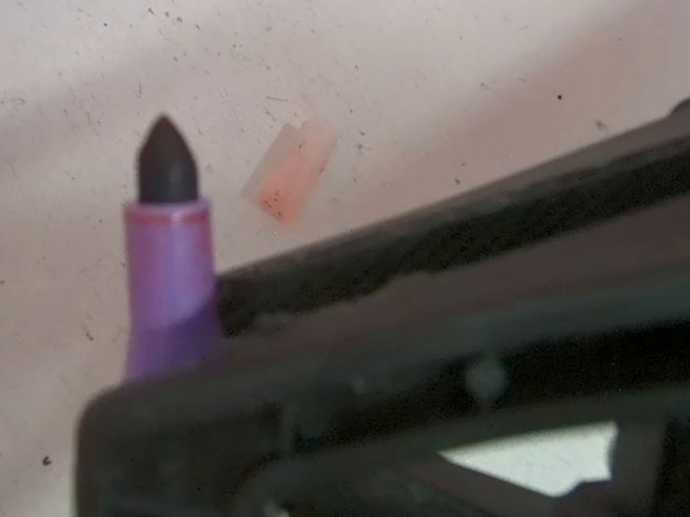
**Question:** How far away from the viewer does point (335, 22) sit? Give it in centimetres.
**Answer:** About 26.4cm.

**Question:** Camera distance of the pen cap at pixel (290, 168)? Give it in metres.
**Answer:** About 0.234m.

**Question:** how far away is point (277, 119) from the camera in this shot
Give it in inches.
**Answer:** About 9.4in.

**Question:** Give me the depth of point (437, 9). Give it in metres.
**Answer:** About 0.292m.

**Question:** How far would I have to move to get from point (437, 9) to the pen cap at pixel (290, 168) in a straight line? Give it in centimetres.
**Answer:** About 11.4cm.

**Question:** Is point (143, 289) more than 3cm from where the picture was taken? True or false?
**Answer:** True.

